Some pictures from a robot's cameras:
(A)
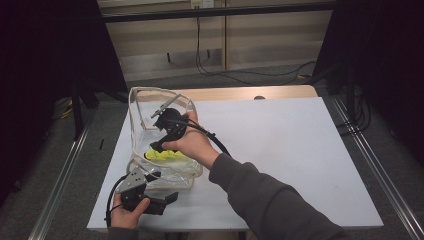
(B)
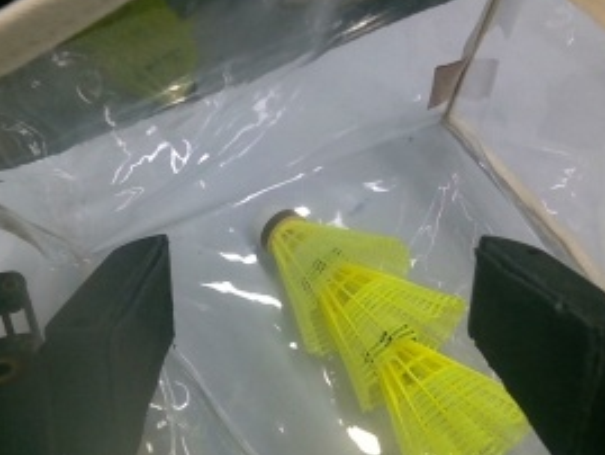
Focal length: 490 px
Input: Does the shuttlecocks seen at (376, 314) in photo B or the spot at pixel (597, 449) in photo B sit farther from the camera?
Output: the shuttlecocks seen at (376, 314) in photo B
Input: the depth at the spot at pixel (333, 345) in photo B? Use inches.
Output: 9.0 inches
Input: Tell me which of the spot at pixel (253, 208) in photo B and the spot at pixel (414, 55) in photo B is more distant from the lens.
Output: the spot at pixel (414, 55) in photo B
